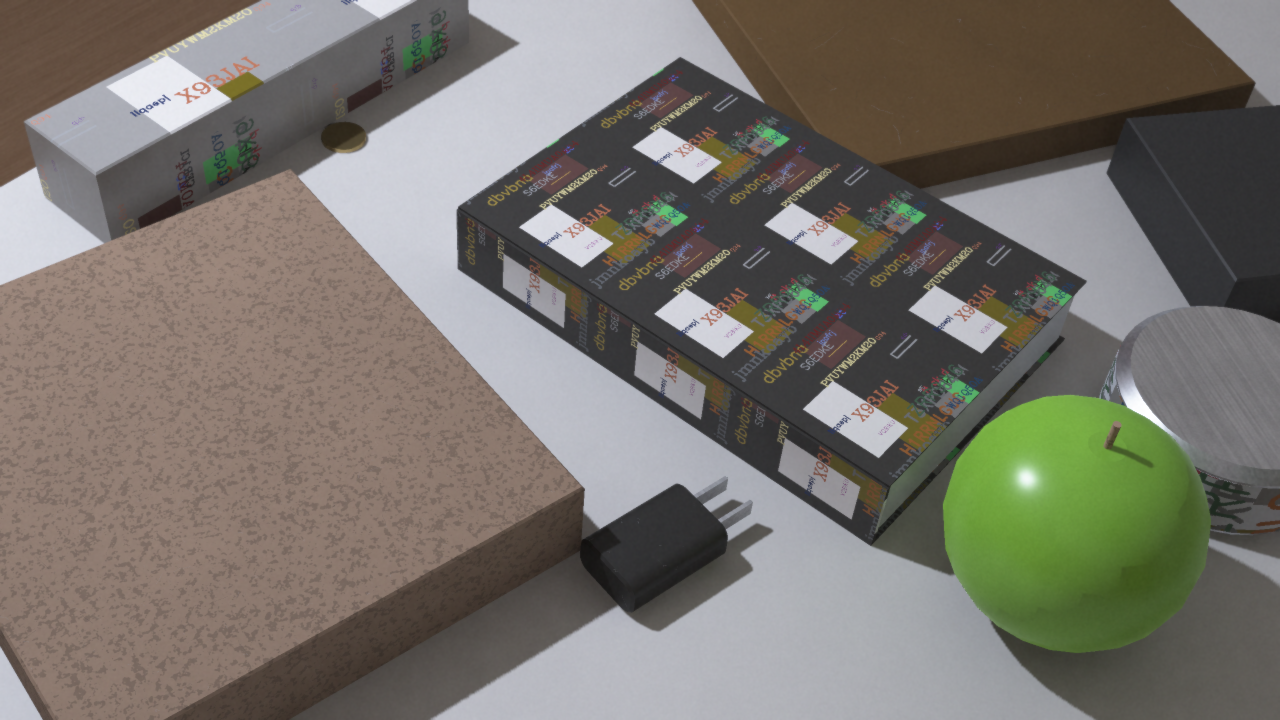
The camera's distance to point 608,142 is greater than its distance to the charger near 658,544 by 11.2 cm.
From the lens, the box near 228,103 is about 61.2 cm away.
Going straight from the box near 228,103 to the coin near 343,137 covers 5.9 cm.
